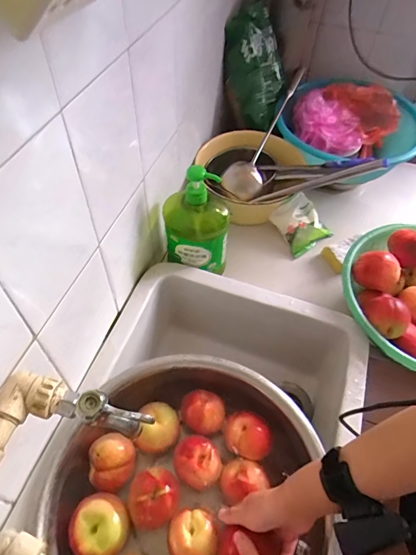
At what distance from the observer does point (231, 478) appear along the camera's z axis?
1.849ft

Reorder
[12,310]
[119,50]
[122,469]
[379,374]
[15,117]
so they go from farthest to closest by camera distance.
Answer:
1. [379,374]
2. [122,469]
3. [119,50]
4. [12,310]
5. [15,117]

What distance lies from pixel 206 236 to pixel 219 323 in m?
0.194

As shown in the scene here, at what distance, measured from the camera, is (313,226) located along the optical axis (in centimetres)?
83.1

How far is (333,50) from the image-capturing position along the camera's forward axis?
3.210 feet

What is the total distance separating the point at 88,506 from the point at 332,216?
0.731 meters

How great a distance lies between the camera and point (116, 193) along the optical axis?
0.529 metres

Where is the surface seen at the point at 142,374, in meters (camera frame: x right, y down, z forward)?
(-0.101, 0.149, 0.598)

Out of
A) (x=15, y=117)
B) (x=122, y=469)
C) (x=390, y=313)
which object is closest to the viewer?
(x=15, y=117)

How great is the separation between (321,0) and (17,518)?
1097 millimetres

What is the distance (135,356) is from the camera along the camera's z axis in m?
0.650

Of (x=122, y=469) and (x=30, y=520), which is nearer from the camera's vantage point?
(x=30, y=520)

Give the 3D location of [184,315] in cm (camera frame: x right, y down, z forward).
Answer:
(-5.0, 7.9, 80.9)

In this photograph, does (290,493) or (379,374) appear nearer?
(290,493)

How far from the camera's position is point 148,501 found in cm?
54.0

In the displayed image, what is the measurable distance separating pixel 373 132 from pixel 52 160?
0.793 metres

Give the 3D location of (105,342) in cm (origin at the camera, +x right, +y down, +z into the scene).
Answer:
(-16.6, 10.4, 63.0)

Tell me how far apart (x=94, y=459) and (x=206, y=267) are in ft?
1.220

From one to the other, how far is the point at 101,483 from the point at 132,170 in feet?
1.479

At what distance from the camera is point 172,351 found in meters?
0.887

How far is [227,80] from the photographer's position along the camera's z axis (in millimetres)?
890

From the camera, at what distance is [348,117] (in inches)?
36.47

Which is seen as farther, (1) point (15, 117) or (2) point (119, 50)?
(2) point (119, 50)
